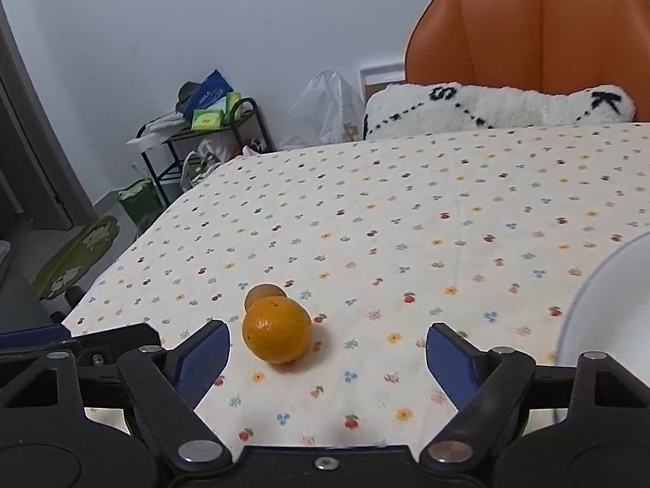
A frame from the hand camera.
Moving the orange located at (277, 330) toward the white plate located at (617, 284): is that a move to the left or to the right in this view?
right
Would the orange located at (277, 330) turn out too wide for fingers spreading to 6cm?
no
